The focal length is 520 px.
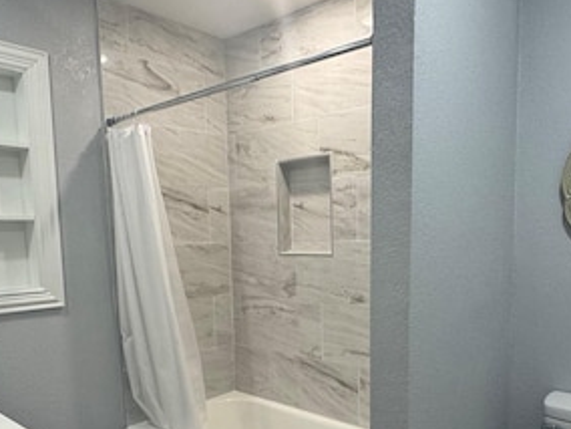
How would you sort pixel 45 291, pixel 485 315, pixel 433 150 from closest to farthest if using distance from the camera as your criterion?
pixel 433 150 < pixel 485 315 < pixel 45 291

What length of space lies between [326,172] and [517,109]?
3.08 ft

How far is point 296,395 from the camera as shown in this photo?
2.61m

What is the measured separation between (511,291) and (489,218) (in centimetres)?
36

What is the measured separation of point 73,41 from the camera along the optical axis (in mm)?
2405

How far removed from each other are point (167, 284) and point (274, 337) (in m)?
0.74

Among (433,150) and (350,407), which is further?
(350,407)

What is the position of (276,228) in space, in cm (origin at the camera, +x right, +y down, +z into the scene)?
(-4, 9, 270)

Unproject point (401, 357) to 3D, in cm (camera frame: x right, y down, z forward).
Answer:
(30, 37, 129)

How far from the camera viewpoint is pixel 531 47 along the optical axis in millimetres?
1857

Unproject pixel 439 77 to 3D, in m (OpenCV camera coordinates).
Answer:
(0.39, -0.33, 1.38)

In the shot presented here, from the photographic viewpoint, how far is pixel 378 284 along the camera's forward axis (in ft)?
4.41

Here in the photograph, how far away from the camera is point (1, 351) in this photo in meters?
2.09

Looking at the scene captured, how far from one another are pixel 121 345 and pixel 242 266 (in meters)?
0.77

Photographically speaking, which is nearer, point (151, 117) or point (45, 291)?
point (45, 291)

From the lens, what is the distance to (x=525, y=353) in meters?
1.82

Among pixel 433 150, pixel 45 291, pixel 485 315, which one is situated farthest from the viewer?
pixel 45 291

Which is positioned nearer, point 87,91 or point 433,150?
point 433,150

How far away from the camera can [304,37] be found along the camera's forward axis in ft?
8.59

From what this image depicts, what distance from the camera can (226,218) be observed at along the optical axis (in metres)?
2.91

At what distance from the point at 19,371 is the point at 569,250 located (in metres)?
2.18

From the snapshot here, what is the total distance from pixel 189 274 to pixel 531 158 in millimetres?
1707

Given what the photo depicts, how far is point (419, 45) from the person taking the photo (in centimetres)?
130
